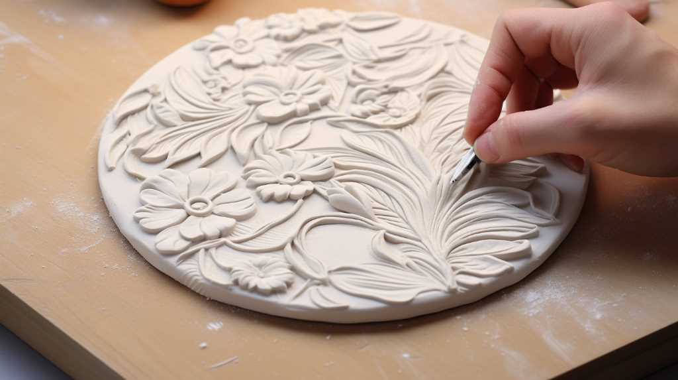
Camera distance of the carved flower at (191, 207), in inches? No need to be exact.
23 in

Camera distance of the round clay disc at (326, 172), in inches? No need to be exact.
23 in

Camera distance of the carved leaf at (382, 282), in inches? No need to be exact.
21 in

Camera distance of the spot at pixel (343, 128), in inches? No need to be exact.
25 in

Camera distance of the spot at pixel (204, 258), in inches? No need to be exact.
22 in

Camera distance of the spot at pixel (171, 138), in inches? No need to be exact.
24 in

